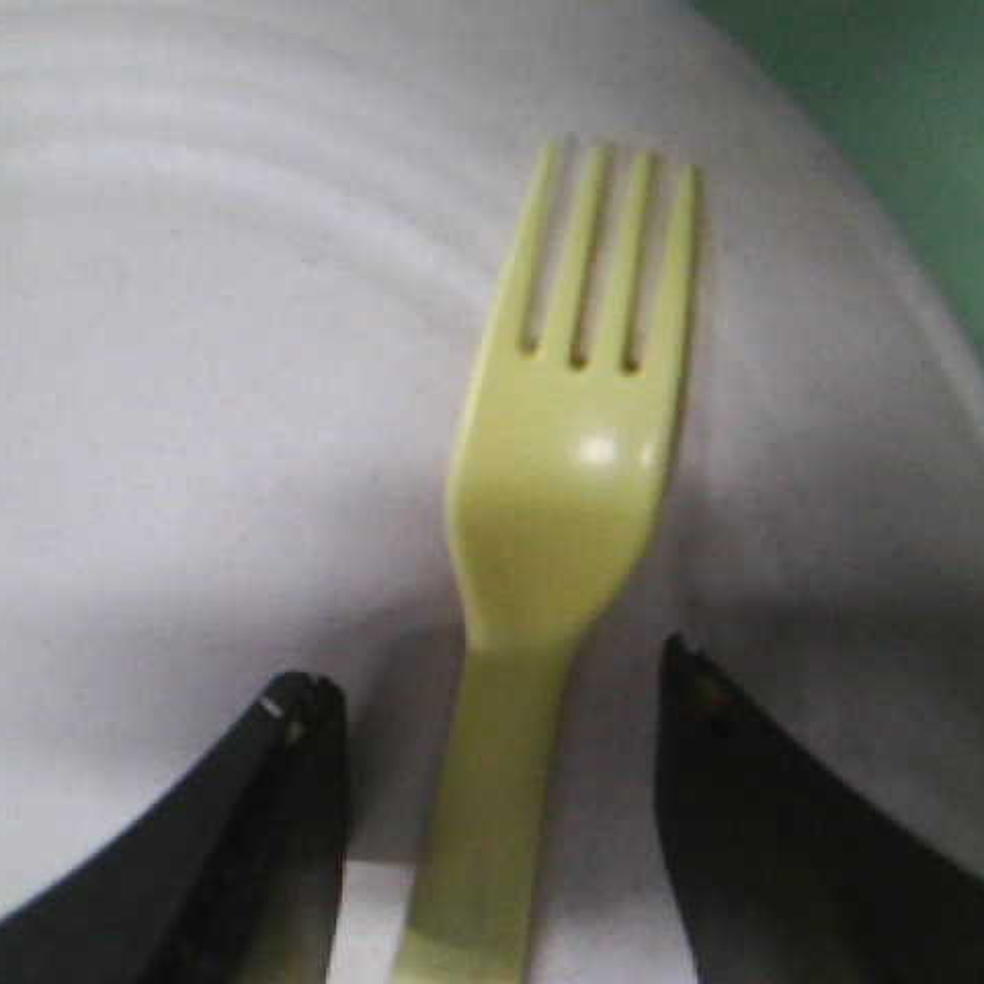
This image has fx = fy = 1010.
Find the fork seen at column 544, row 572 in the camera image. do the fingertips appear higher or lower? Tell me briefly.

The fingertips are lower in the camera image.

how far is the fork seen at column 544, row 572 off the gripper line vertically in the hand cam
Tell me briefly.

2 centimeters up.

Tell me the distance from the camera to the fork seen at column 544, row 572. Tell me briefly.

12 centimeters, roughly.

